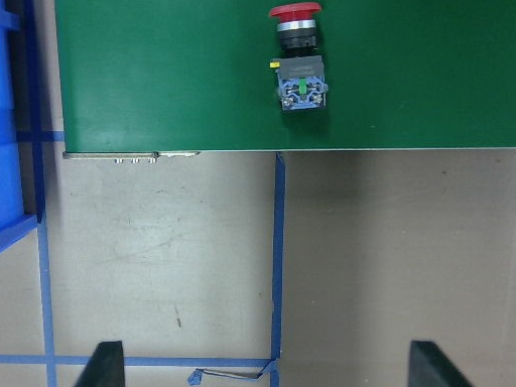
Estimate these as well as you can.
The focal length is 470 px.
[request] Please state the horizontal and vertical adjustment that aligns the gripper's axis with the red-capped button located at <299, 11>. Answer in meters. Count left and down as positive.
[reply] [-0.037, -0.166]
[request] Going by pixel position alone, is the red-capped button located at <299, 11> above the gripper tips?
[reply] yes
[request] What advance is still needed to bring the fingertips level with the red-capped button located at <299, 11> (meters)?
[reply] 0.225
